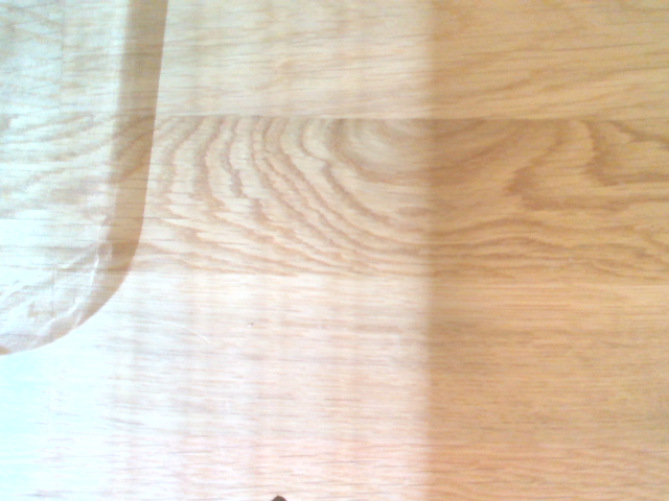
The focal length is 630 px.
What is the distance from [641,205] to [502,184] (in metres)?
0.044

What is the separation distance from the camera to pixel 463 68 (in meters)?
0.206

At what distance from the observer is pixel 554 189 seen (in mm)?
203

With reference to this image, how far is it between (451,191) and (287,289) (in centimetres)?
6.1

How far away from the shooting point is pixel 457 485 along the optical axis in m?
0.199

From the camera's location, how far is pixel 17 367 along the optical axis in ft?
0.670

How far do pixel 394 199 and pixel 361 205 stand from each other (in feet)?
0.036

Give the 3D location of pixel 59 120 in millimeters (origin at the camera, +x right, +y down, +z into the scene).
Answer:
(-90, -41, 208)

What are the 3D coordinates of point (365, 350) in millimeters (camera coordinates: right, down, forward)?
(9, 34, 202)

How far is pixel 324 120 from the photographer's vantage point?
0.207 m

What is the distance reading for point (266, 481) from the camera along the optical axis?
0.201m

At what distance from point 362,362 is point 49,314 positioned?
101 mm

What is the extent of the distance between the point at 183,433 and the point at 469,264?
0.106 metres

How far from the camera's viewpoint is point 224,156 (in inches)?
8.14

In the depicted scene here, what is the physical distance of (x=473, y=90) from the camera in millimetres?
206

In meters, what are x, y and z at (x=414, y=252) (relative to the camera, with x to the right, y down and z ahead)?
(0.025, 0.002, 0.203)

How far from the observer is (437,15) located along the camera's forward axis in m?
0.208

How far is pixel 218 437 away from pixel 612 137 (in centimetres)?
15.7
